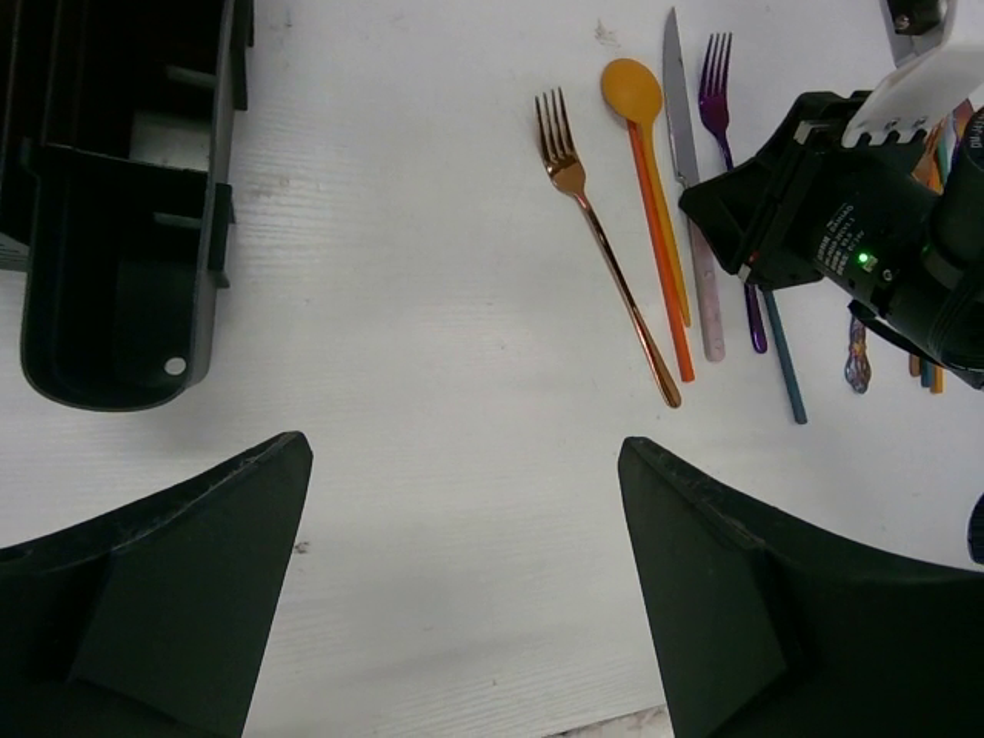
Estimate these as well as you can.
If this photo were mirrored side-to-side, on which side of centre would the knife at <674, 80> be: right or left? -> Left.
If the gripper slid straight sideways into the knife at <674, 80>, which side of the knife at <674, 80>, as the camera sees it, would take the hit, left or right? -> Left.
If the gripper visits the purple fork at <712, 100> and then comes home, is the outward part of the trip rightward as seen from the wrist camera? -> Yes.
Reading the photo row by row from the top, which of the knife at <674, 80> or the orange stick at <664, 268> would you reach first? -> The knife.
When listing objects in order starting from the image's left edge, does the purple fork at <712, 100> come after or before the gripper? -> After.
